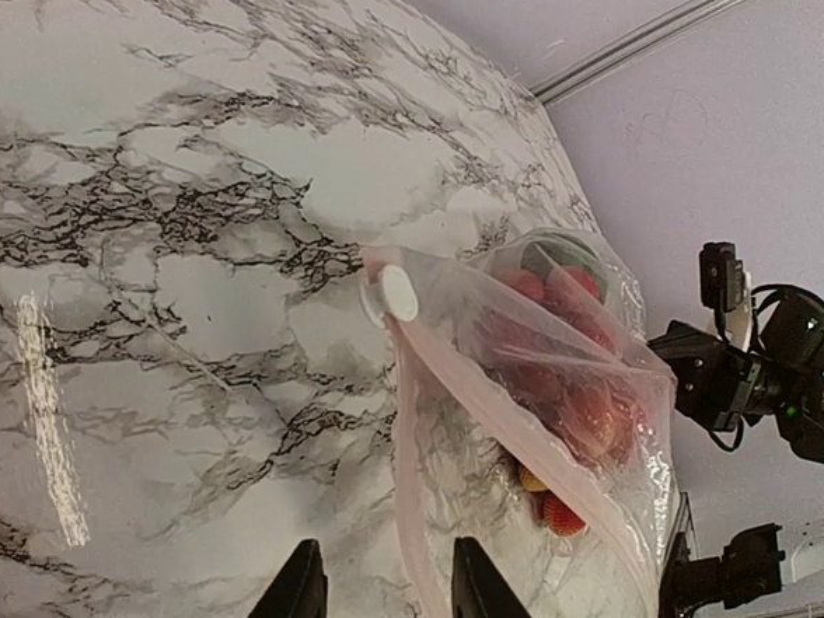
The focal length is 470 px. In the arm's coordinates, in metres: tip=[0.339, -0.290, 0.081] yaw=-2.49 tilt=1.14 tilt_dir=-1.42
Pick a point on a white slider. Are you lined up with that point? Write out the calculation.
White slider: at (391, 293)
Going straight down, the gripper lands at: (230, 548)
Offset right in the image ≈ -0.001 m
Offset up in the image ≈ 0.065 m
Image right, in the arm's axes = (cos(yaw), sin(yaw)) = (cos(-2.49), sin(-2.49)) = (-0.795, -0.606)
Image up, in the arm's axes = (-sin(yaw), cos(yaw)) = (0.606, -0.795)
Move = offset right * image right + offset up * image up = -0.001 * (-0.795, -0.606) + 0.065 * (0.606, -0.795) = (0.040, -0.051) m
New position = tip + move = (0.339, -0.290) + (0.040, -0.051) = (0.379, -0.341) m
Distance to move = sqrt(0.040^2 + (-0.051)^2) = 0.065 m
Lined up (within 0.02 m)? 0.065 >= 0.02, so no
